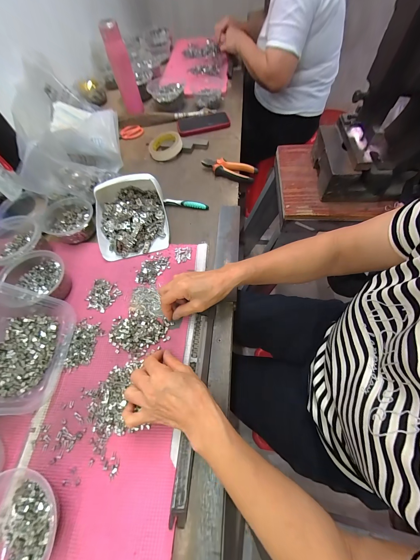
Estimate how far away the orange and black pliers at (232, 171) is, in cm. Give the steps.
Edges: (200, 162), (255, 175)
Physical span across the view ~ 15.1 cm
Apparent span = sqrt((255 - 200)**2 + (175 - 162)**2) = 57 px
Focal length ~ 220 px
Depth = focal length * physical span / apparent span = 220 * 15.1 / 57 = 58.3 cm
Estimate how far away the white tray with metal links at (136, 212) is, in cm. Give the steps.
Edges: (119, 176), (136, 256)
Physical span across the view ~ 17.9 cm
Apparent span = sqrt((136 - 119)**2 + (256 - 176)**2) = 82 px
Depth = focal length * physical span / apparent span = 220 * 17.9 / 82 = 48.0 cm
